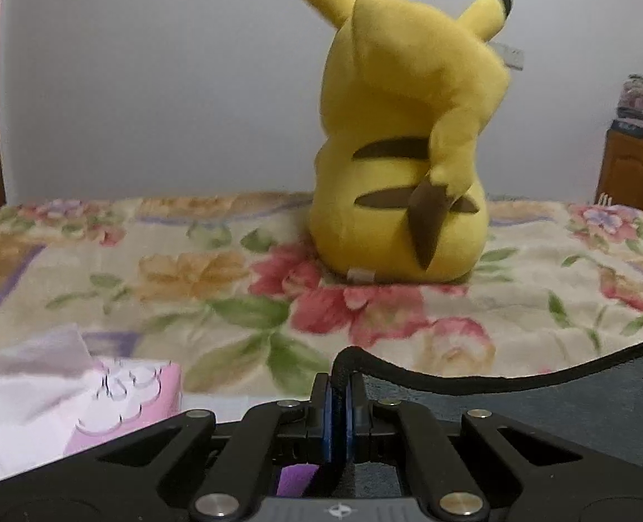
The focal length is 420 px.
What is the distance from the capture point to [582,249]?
644 millimetres

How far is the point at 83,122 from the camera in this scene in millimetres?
1289

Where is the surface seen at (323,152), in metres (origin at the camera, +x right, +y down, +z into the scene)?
(0.002, -0.145, 0.541)

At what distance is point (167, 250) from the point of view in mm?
555

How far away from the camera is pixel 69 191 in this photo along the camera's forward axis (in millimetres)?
1390

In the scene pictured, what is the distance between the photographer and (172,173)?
1.416 metres

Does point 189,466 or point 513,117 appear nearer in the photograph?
point 189,466

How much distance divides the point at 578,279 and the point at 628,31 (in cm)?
162.4

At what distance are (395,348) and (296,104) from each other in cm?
117.1

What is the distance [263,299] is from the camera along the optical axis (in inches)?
17.35

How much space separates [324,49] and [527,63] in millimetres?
795

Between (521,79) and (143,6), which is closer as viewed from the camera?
(143,6)

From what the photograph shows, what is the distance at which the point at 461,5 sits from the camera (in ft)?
4.085

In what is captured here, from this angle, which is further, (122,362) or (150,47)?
(150,47)

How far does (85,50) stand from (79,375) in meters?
1.482

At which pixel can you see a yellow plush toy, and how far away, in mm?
[405, 142], 453 mm

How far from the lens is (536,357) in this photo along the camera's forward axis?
14.47 inches

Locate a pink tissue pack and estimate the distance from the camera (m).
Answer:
(127, 403), 0.183 m

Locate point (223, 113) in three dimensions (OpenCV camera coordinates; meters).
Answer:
(-0.342, -0.514, 1.347)

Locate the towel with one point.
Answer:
(533, 403)

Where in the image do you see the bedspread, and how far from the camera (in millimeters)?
[172, 281], 479 millimeters
